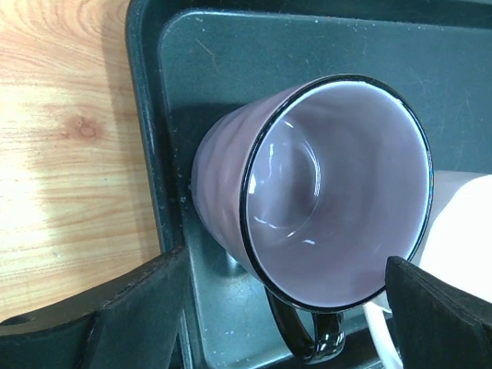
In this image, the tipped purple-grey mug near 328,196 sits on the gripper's right.
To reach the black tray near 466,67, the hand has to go right.
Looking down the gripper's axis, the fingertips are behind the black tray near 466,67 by 18.2 cm.
